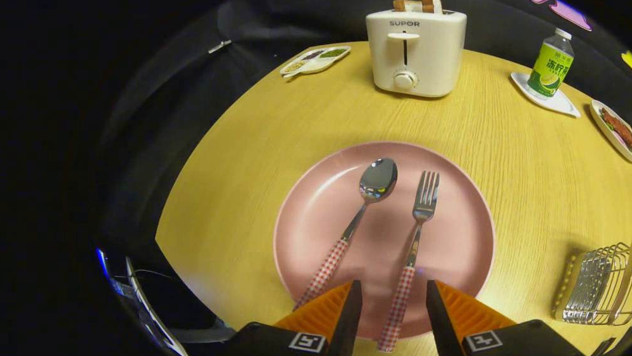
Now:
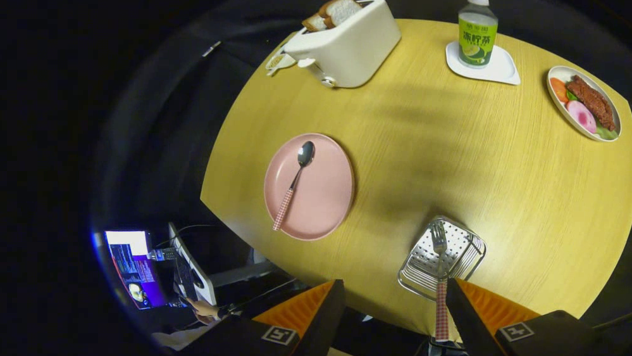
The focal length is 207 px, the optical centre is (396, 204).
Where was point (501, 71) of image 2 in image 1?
[562, 104]
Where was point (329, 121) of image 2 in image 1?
[401, 134]
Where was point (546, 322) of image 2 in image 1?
on the gripper
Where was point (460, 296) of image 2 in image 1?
on the gripper
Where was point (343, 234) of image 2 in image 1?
hidden
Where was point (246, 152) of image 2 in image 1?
[237, 174]
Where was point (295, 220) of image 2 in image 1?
hidden
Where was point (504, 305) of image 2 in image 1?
on the gripper
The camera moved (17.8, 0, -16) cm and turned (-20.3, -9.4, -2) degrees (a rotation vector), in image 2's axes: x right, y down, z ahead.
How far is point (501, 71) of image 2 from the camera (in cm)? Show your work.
Match in image 1: (562, 104)
Lens distortion: too large to triangulate
Estimated depth ≈ 27.4 cm
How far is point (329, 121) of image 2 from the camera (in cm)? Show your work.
Match in image 1: (401, 134)
Lens distortion: too large to triangulate
Estimated depth ≈ 35.5 cm
